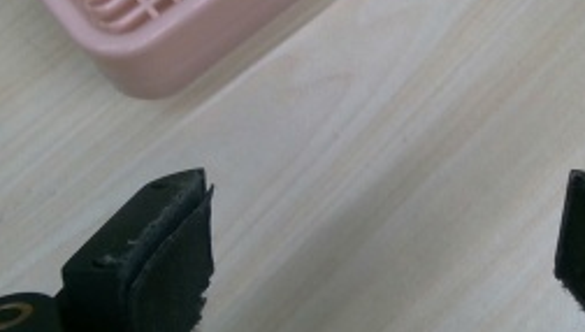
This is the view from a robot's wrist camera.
### From this vantage point, how far off is the surface at 196,103? [centimetres] Digits only.
19.3

### So how far away from us is the dish at 200,1 in this picture? [centimetres] Digits only.
16.8

### Estimate how far from the lens the surface at 458,237 is. [centimetres] Digits only.
17.2

